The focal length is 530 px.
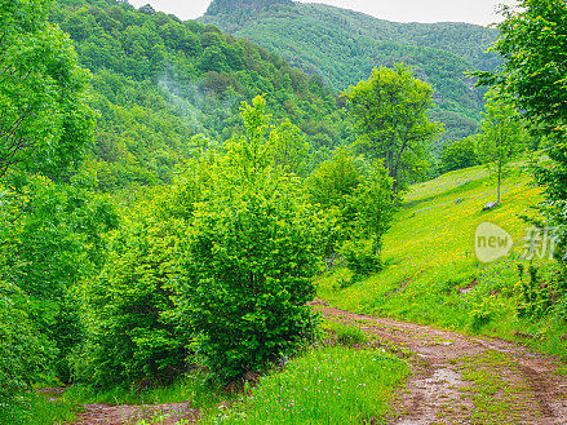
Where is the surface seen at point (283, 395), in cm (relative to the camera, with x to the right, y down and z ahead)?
(-1, 350, 1003)

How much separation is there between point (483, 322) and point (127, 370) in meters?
13.9

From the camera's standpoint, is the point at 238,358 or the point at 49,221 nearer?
the point at 238,358

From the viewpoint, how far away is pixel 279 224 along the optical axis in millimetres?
14707

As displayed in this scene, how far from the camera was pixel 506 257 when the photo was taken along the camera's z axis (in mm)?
26368

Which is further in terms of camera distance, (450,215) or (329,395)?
(450,215)

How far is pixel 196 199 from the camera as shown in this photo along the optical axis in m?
25.3

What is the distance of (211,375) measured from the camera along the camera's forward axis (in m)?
15.0

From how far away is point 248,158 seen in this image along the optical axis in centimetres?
2380

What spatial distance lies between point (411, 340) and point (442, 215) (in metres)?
30.0

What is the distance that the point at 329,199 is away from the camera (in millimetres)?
43171

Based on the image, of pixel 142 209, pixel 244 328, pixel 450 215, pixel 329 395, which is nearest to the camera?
pixel 329 395

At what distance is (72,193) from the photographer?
18.7 m

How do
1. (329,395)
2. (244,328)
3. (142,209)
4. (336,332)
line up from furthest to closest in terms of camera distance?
1. (142,209)
2. (336,332)
3. (244,328)
4. (329,395)

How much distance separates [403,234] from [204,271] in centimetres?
3158

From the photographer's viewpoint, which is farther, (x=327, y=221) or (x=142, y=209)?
(x=142, y=209)

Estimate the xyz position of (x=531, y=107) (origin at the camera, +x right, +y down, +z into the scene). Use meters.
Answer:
(7.68, -3.22, 17.52)

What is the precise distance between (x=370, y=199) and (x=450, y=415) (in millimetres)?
25043

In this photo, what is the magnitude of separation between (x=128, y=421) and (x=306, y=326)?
17.8 feet

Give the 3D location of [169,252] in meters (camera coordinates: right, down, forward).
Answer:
(-3.85, 1.37, 17.71)

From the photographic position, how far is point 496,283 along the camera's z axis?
22925mm

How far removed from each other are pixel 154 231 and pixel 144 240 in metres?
1.03

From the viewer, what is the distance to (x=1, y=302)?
11708 mm
